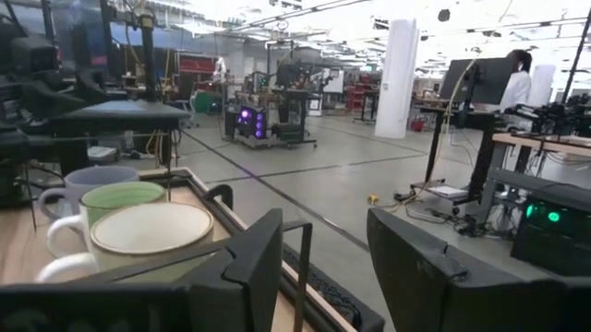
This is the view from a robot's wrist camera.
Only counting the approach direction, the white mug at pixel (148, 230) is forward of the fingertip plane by 4.8in.
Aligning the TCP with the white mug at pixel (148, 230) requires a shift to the left.
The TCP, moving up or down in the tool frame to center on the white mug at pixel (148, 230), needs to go 3.3in down.
